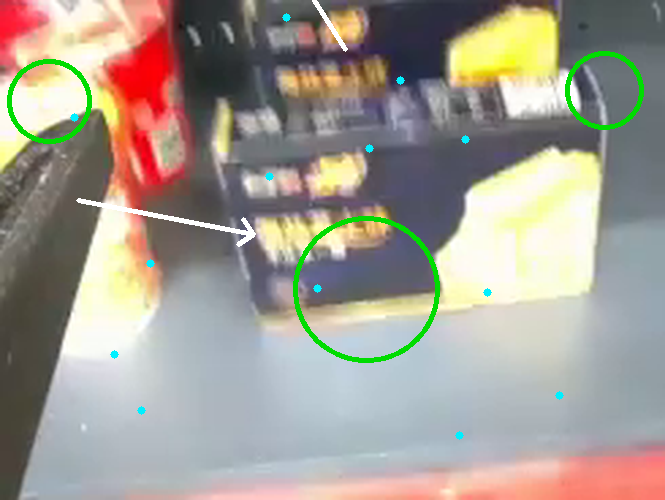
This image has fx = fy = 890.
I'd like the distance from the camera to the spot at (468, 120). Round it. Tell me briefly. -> I'd say 34 cm.
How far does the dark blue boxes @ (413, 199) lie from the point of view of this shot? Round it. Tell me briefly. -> It's 36 cm away.
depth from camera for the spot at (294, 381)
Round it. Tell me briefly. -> Depth: 39 cm.
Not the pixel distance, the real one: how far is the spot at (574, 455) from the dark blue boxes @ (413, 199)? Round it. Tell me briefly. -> Somewhere around 12 cm.
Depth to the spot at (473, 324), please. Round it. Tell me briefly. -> Somewhere near 40 cm.
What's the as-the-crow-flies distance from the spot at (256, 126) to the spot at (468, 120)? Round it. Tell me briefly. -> The distance is about 8 cm.
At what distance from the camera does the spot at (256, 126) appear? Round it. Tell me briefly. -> 35 cm or so.
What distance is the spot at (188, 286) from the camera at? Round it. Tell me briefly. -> That's 44 cm.
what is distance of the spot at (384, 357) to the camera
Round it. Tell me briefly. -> Looks like 40 cm.
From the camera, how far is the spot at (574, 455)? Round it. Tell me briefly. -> 35 cm from the camera.
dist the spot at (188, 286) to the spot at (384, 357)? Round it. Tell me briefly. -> Approximately 11 cm.
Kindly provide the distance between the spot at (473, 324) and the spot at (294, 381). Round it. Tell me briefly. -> They're about 8 cm apart.
